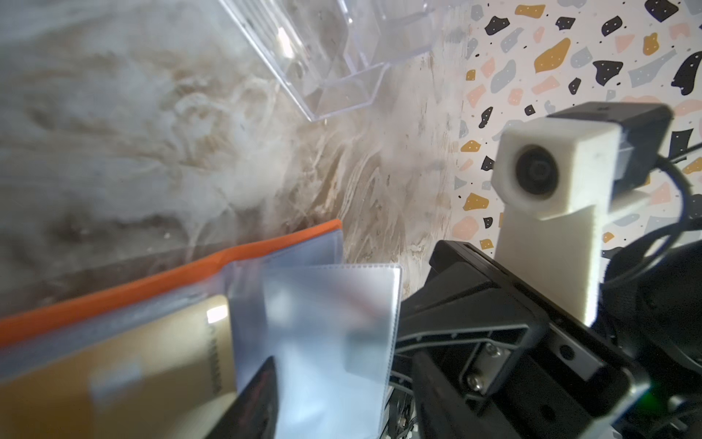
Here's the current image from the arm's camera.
the gold credit card left/right of gripper: left
measured depth of the gold credit card: 61 mm
